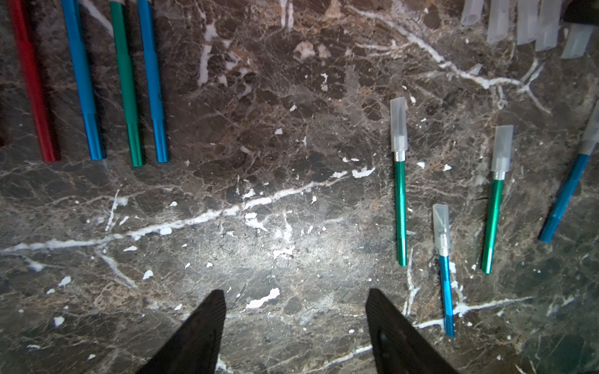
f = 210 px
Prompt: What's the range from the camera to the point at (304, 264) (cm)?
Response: 18.6 cm

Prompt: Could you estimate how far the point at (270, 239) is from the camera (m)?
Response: 0.177 m

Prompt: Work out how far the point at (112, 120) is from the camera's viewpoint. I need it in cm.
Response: 14.3 cm

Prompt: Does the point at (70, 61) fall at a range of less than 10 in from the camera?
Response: Yes

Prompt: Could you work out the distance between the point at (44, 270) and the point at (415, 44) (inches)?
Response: 12.8 in

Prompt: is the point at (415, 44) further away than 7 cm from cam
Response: Yes

